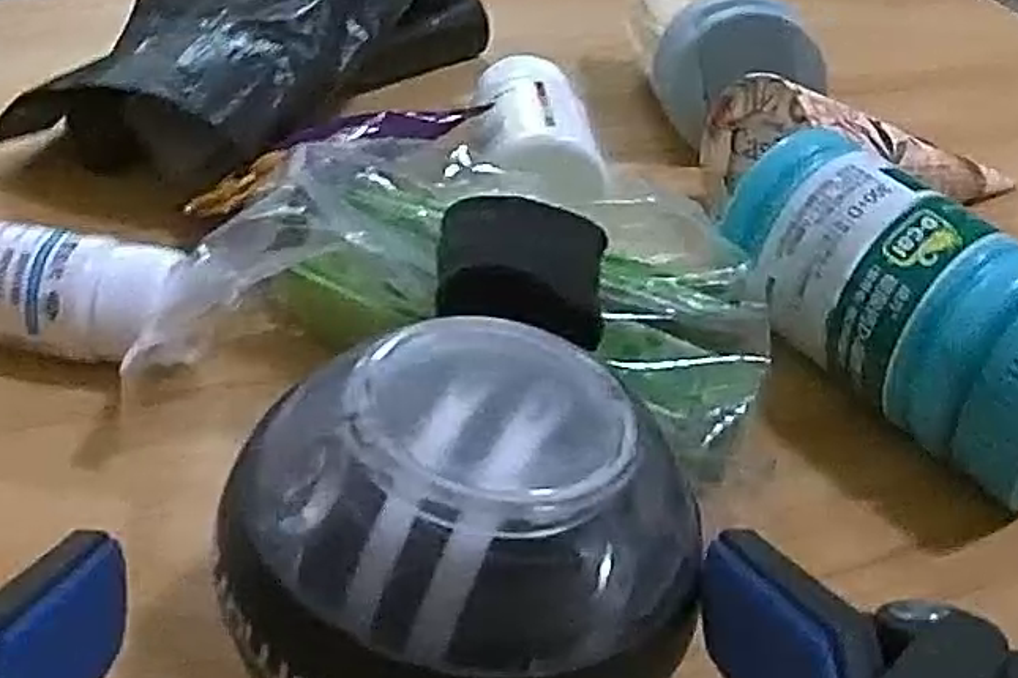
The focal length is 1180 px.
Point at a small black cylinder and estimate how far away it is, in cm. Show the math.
Location: (521, 259)
Opposite edges: (435, 247), (600, 283)
Size in pixels = sqrt((600 - 435)^2 + (283 - 247)^2) = 169 px
Actual size: about 2.9 cm
Distance = focal length * actual size / size in pixels = 1180 * 2.9 / 169 = 20.2 cm
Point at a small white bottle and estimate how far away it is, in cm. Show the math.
Location: (63, 290)
Opposite edges: (59, 358), (80, 232)
Size in pixels = sqrt((80 - 59)^2 + (358 - 232)^2) = 128 px
Actual size: about 2.6 cm
Distance = focal length * actual size / size in pixels = 1180 * 2.6 / 128 = 24.0 cm
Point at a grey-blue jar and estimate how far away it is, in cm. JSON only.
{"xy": [726, 46], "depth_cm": 31.8}
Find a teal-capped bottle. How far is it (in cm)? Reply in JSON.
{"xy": [924, 298], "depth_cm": 21.2}
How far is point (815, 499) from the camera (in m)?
0.22
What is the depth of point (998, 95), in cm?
40.0
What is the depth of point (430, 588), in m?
0.13
